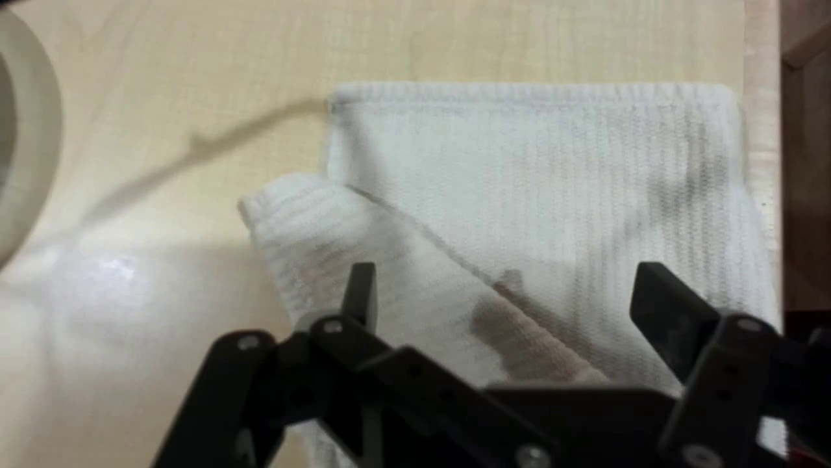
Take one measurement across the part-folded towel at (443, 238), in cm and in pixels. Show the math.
Actual size ≈ 25.0 cm
Edges: (252, 237), (766, 240)
Size in pixels = √((766 − 252)² + (240 − 237)²) = 514 px
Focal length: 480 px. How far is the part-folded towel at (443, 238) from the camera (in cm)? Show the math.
Depth = focal length × actual size ÷ size in pixels = 480 × 25.0 ÷ 514 = 23.3 cm
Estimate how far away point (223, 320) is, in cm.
24.5
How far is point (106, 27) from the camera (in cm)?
27.8
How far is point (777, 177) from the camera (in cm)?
24.4
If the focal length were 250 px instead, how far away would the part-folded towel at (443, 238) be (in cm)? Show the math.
Depth = focal length × actual size ÷ size in pixels = 250 × 25.0 ÷ 514 = 12.2 cm
